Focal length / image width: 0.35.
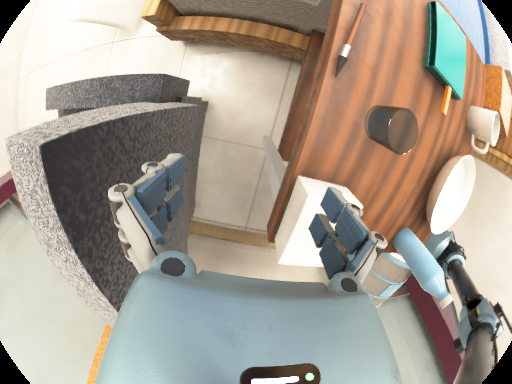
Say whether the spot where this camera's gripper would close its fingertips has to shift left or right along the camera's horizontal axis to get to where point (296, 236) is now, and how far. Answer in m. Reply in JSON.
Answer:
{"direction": "right", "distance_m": 0.059}

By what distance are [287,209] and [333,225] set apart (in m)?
0.08

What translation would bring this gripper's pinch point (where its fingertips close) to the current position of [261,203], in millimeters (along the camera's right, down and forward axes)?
(39, 74, 1053)

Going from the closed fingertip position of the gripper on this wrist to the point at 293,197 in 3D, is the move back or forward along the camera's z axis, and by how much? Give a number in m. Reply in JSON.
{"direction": "forward", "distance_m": 0.113}

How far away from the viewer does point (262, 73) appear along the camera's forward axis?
0.81 meters

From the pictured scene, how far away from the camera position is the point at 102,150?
0.14m

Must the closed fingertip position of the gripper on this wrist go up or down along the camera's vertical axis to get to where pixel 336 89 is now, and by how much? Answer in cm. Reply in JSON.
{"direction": "up", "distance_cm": 14.3}

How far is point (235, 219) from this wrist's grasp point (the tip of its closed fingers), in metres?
1.14

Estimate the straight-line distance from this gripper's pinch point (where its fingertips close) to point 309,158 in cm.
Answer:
13.7

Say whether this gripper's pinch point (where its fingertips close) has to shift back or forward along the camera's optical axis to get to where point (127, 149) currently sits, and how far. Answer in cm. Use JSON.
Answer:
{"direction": "forward", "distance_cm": 4.8}

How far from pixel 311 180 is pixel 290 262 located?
0.435 ft

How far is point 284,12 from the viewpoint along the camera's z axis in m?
0.39

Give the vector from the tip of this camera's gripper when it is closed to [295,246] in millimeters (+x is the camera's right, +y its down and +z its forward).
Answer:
(60, 76, 99)

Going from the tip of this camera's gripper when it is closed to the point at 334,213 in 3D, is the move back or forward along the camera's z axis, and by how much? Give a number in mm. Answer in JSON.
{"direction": "back", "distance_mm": 22}

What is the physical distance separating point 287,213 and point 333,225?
75 mm

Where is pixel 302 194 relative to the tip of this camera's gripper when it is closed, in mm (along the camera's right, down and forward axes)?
(63, 0, 79)

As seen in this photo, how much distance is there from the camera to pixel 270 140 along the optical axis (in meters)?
0.88

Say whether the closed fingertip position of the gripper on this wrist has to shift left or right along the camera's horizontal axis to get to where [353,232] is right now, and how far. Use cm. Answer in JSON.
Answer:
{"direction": "right", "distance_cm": 6.5}

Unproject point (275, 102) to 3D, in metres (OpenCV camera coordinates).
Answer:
(0.107, -0.493, 0.894)

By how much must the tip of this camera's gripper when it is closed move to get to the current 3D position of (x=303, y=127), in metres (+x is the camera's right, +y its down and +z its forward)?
(0.074, -0.100, 0.101)
